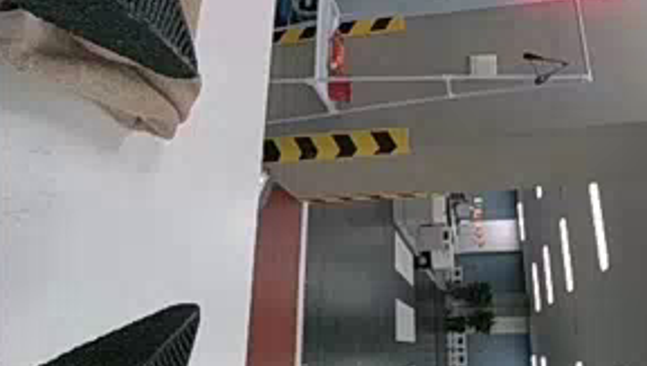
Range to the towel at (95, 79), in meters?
~0.31 m

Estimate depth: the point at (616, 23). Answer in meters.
~2.06 m

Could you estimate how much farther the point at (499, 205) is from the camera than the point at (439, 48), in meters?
~10.72 m

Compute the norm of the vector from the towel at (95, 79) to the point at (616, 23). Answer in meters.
~2.37 m

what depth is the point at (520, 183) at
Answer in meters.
~2.64 m

